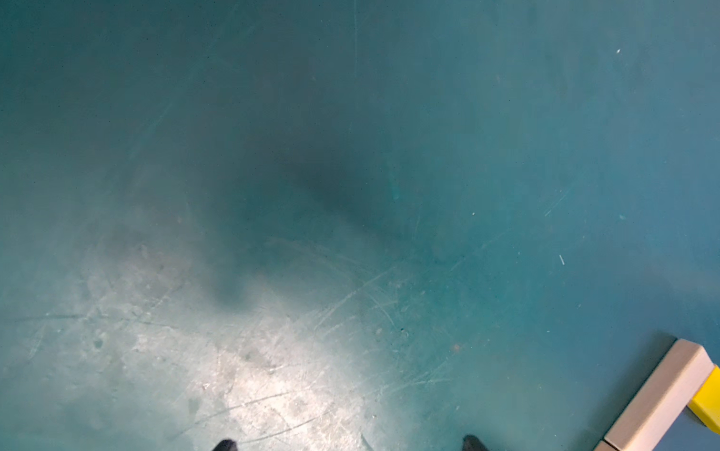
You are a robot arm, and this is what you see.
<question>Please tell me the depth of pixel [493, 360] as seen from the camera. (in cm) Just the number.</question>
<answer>17.9</answer>
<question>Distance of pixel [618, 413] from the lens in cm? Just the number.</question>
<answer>22.9</answer>
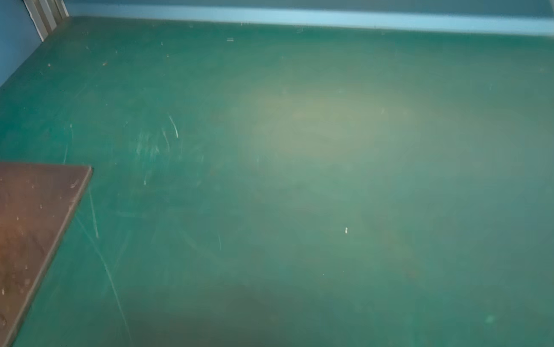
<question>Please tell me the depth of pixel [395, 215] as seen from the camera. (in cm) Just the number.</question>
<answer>19.1</answer>
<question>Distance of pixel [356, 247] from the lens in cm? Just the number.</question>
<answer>17.5</answer>
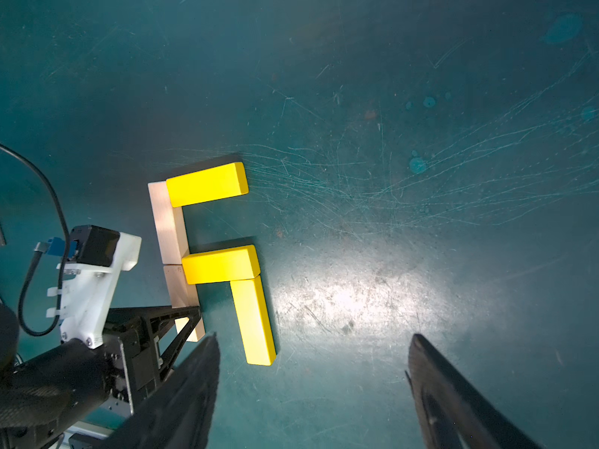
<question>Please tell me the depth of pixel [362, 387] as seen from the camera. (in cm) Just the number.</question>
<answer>25.3</answer>
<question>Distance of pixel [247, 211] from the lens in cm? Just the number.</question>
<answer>26.0</answer>
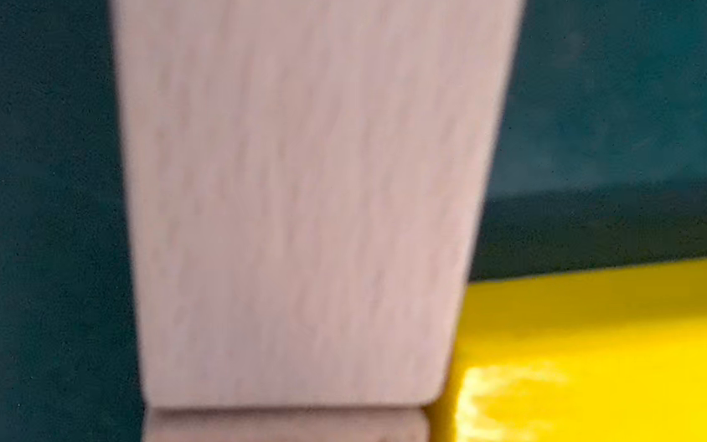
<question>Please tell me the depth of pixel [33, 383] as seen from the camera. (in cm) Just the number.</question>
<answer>5.9</answer>
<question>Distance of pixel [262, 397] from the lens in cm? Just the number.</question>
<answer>5.1</answer>
